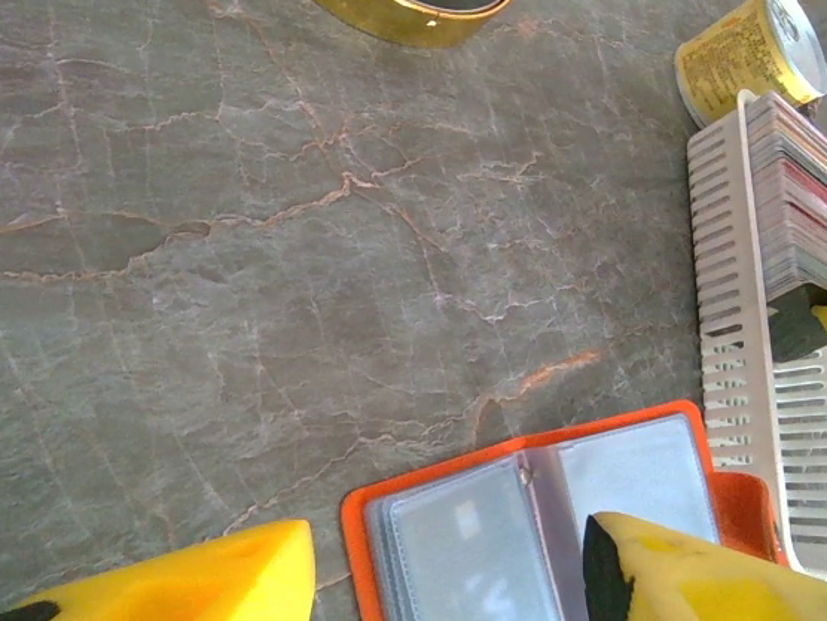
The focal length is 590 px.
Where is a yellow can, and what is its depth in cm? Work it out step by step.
Pixel: (751, 46)
Edge pixels: (683, 98), (813, 33)
Span in pixels = √((813 - 683)² + (98 - 33)²) = 145 px
True span ≈ 9.1 cm
Distance = focal length · true span / span in pixels = 590 · 9.1 / 145 = 37.0 cm
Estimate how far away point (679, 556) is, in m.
0.073
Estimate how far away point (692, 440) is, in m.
0.220
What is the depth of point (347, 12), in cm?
21.8
